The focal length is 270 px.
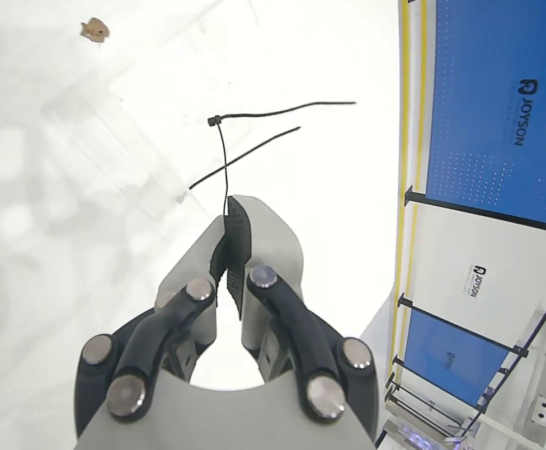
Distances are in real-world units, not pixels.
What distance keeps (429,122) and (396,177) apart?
72.33 inches

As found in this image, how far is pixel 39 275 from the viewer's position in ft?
0.464

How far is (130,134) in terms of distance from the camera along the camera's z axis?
15.2cm

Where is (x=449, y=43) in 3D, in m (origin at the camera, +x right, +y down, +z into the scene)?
(1.066, -1.081, 1.588)

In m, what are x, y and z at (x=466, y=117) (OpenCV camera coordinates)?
(1.236, -0.688, 1.784)

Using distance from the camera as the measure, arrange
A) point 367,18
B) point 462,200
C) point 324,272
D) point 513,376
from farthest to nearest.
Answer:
point 513,376
point 462,200
point 324,272
point 367,18

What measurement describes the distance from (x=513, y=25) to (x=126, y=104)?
6.666ft

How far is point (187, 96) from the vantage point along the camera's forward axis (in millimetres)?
170

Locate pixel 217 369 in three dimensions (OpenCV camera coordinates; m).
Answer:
(-0.057, 0.144, 0.286)

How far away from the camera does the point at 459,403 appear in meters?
3.753

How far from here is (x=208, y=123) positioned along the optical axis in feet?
0.618

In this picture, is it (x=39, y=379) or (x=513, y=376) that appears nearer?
(x=39, y=379)

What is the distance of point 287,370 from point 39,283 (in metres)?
0.152

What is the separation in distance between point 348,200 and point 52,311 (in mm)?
333

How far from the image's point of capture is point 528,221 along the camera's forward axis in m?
1.924

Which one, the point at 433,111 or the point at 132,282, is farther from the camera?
the point at 433,111

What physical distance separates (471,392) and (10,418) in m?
4.442

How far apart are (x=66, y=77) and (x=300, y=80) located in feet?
0.628

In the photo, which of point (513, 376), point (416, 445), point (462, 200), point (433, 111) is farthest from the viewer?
point (416, 445)

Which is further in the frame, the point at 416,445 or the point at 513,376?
the point at 416,445

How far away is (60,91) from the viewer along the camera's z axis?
0.119 metres

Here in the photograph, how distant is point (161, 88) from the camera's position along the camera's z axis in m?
0.156

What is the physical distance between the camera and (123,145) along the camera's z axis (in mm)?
151
